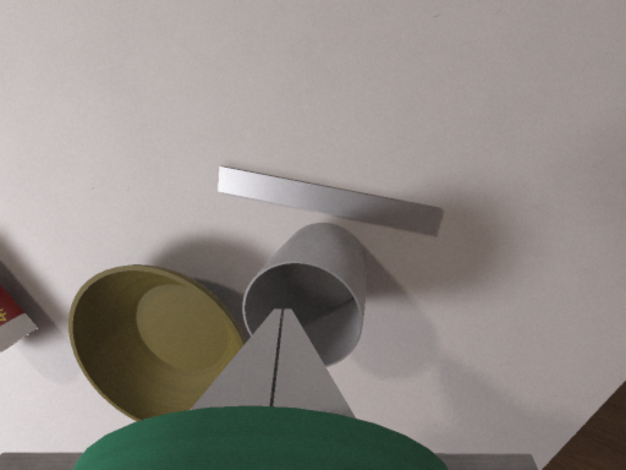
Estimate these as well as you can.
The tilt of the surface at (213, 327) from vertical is 90°.
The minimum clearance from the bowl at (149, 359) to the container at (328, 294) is 1 in.
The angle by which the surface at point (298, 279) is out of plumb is 90°.
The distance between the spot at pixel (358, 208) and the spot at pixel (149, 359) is 8 in.
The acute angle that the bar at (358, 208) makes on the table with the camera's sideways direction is 8°.
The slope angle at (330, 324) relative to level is 88°.
